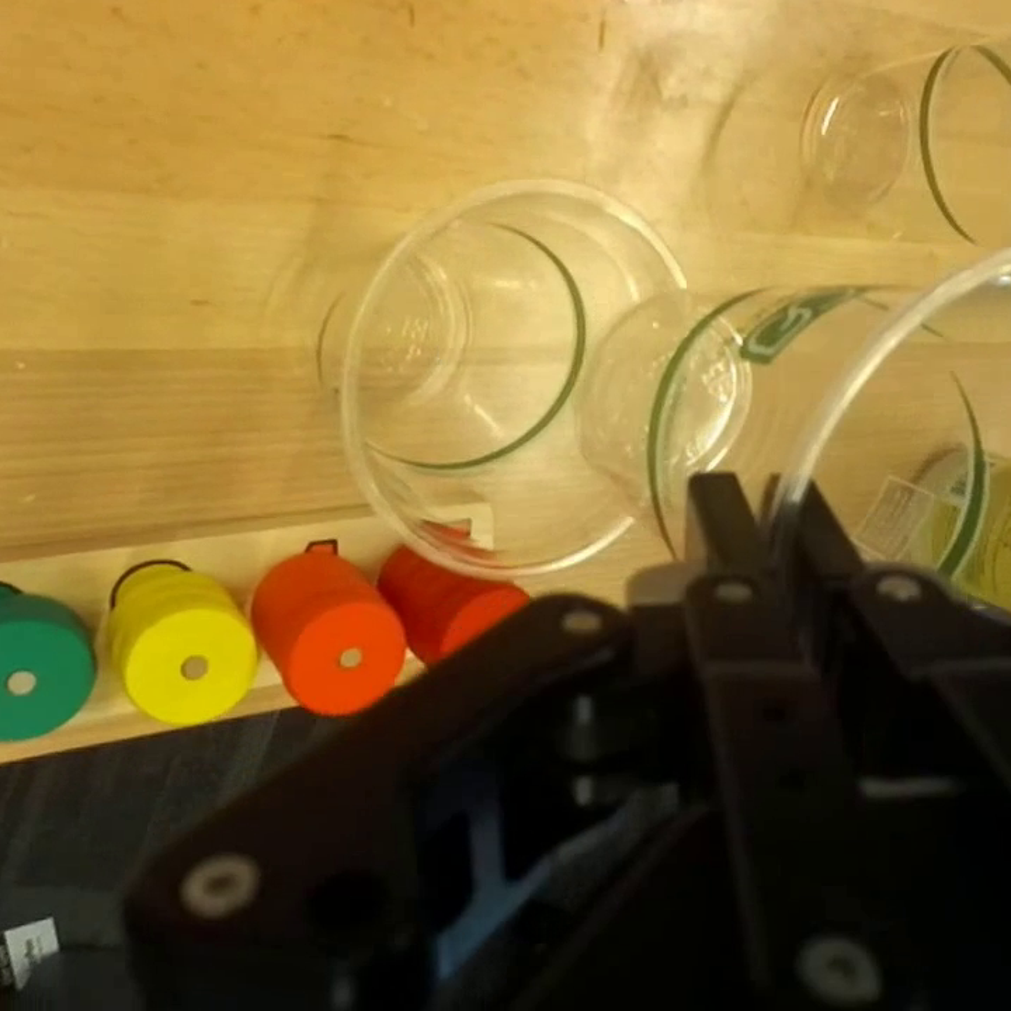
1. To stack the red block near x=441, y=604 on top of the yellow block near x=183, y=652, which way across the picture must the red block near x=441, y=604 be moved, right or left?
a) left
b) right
a)
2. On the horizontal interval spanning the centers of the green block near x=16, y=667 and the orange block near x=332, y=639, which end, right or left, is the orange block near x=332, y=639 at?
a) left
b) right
b)
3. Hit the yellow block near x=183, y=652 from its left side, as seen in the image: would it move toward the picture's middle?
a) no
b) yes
b)
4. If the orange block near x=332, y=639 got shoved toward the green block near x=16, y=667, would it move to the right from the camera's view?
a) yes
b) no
b)
